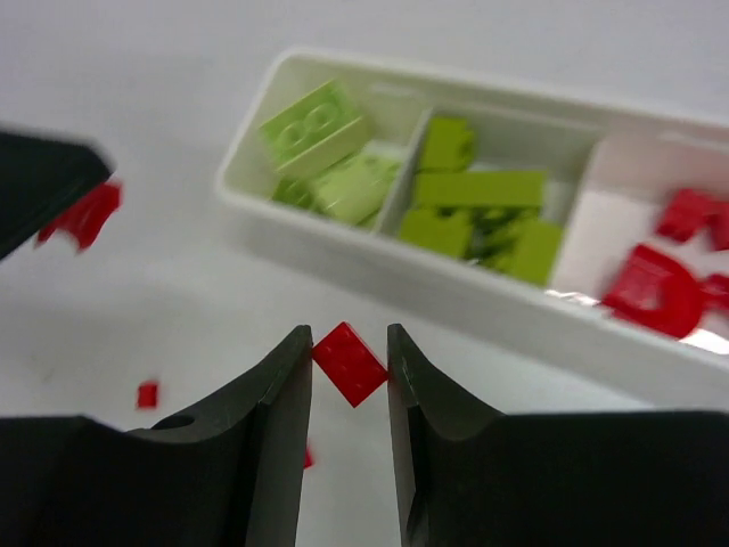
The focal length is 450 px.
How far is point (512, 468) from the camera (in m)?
0.032
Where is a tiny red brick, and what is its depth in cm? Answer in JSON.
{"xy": [343, 356], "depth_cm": 14.8}
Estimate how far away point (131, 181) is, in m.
0.344
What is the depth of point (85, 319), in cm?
32.1
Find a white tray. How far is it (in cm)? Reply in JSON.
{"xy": [616, 160], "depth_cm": 21.9}
